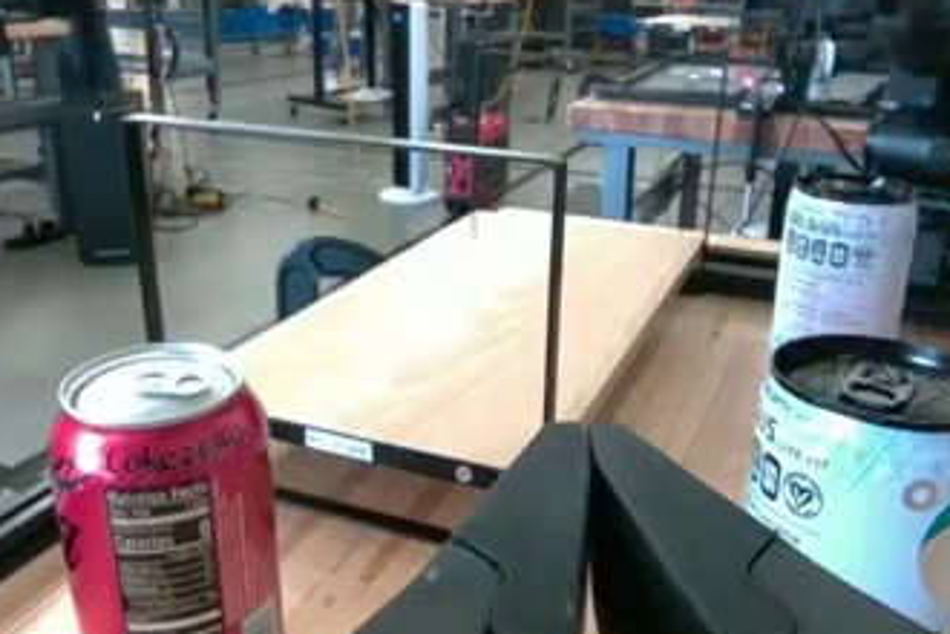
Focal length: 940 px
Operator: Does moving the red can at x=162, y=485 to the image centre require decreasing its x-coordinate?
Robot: No.
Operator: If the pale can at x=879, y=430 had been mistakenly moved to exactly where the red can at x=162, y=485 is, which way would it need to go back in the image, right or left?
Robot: Right.
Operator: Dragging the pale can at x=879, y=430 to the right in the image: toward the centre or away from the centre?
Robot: Away from the centre.
